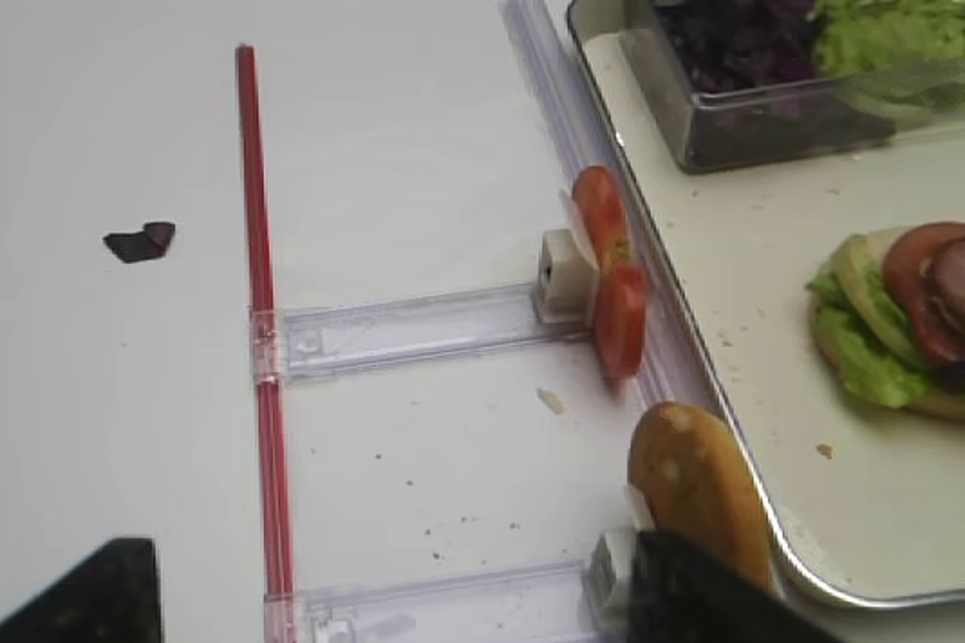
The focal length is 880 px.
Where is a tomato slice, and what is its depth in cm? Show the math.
Pixel: (622, 302)
Opposite edges: (616, 380), (622, 266)
Size in the image = sqrt((622 - 616)^2 + (380 - 266)^2) = 114 px
Physical size ≈ 4.6 cm
Depth = focal length * physical size / size in the image = 880 * 4.6 / 114 = 35.5 cm
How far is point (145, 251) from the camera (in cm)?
44.7
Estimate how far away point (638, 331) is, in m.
0.34
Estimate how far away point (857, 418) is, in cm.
36.7
